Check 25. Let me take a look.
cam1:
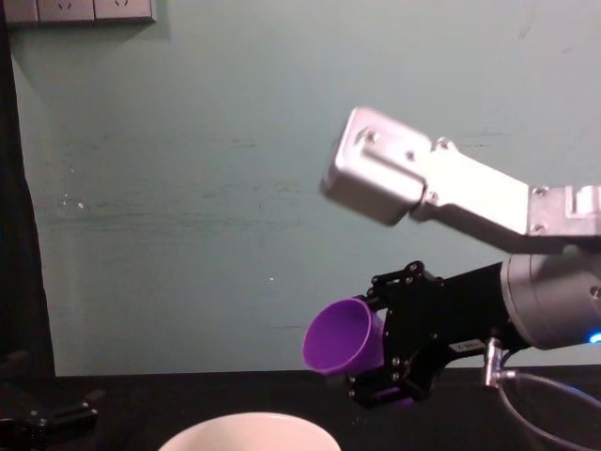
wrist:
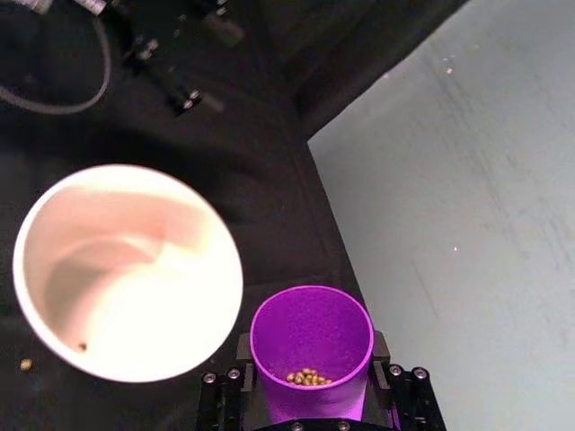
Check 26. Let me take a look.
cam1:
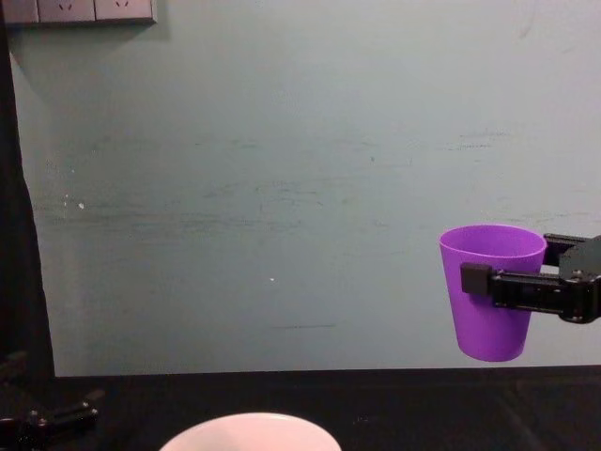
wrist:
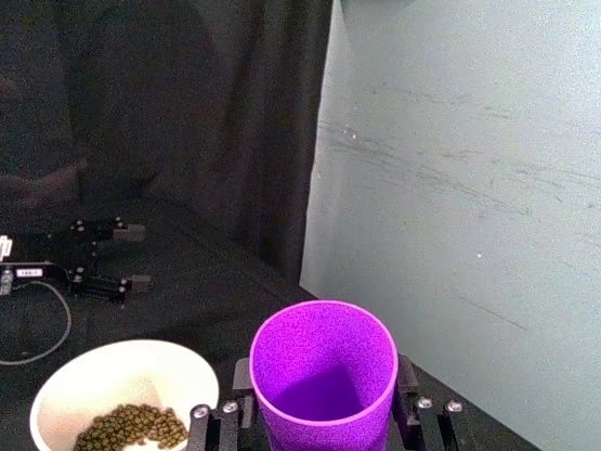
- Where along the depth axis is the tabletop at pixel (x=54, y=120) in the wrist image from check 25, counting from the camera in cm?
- 29.1 centimeters
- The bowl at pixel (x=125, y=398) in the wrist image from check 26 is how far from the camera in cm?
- 38.1 centimeters
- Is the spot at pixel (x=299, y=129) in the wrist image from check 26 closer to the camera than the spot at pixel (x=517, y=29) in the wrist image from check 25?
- No
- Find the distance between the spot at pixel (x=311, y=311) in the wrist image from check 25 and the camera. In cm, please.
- 16.6 centimeters
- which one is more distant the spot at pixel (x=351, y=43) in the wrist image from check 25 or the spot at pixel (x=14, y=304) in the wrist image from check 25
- The spot at pixel (x=351, y=43) in the wrist image from check 25
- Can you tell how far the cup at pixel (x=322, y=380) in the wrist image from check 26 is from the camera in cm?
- 17.2 centimeters
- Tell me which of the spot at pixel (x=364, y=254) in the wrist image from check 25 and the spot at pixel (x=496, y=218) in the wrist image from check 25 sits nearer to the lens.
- The spot at pixel (x=496, y=218) in the wrist image from check 25
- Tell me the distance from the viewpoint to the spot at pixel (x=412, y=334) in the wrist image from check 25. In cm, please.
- 72.1 centimeters
